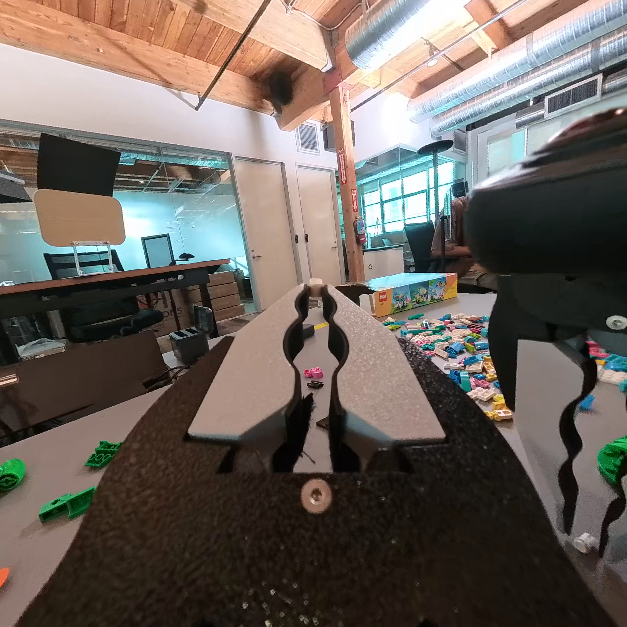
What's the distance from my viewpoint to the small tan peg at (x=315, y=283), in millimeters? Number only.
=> 141
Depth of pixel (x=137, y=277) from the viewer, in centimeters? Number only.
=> 150.0
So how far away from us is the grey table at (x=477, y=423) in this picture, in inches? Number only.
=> 2.6
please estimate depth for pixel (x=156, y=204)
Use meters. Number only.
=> 3.405
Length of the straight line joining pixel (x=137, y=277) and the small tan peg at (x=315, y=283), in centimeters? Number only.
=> 169.9
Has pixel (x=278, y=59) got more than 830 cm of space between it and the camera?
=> Nope.
